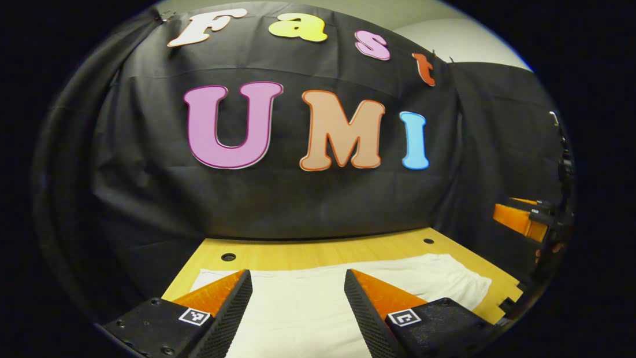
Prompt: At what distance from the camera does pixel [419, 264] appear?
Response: 0.473 m or so.

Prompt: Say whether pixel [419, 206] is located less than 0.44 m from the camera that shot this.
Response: No

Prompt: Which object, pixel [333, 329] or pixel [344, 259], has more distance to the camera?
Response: Pixel [344, 259], it's more distant.

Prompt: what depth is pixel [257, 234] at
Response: The camera is 0.567 m from pixel [257, 234].

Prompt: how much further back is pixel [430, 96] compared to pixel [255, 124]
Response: That's about 0.137 m.

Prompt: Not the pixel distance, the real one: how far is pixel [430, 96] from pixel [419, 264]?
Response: Around 0.742 m, point to point.

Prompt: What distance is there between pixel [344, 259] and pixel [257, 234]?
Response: Somewhere around 0.300 m.

